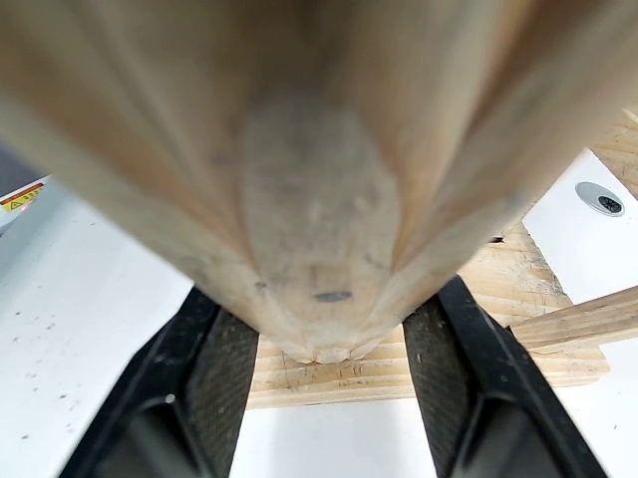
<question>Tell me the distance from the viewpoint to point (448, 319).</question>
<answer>6.2 centimetres</answer>
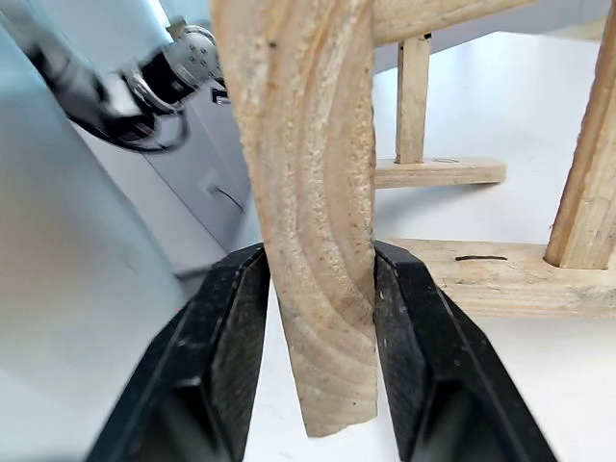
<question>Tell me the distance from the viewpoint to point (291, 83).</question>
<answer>6.7 centimetres</answer>
